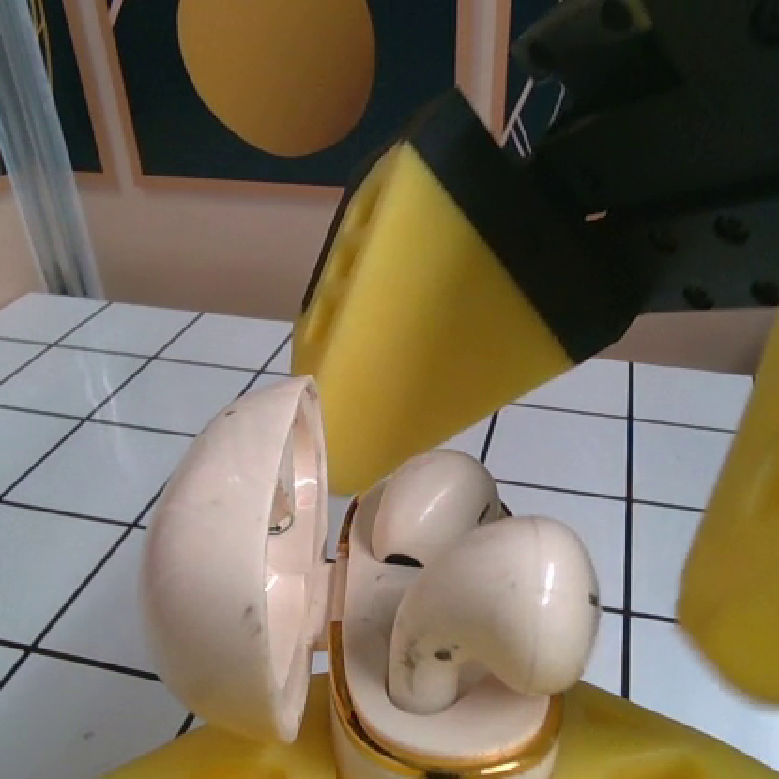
The lid — depth? In cm, please. Round it. Answer: I'd say 6 cm.
Is the width of the tiny pale earbud at (504, 603) above 3.4 cm? (Y/N) Answer: N
